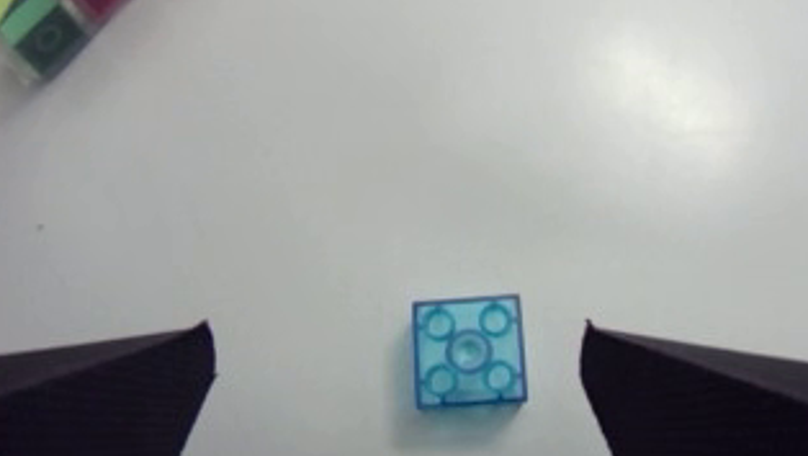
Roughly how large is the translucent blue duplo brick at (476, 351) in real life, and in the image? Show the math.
Actual size ≈ 3.1 cm
Edge pixels: (415, 355), (523, 348)
Size in the image = sqrt((523 - 415)^2 + (355 - 348)^2) = 108 px
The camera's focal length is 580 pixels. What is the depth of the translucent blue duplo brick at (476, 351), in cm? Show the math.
Distance = focal length * actual size / size in the image = 580 * 3.1 / 108 = 16.6 cm
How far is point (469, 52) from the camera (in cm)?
21.9
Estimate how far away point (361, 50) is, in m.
0.226
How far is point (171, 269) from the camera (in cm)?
20.1
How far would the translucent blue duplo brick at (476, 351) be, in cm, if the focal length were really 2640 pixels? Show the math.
Distance = focal length * actual size / size in the image = 2640 * 3.1 / 108 = 75.8 cm
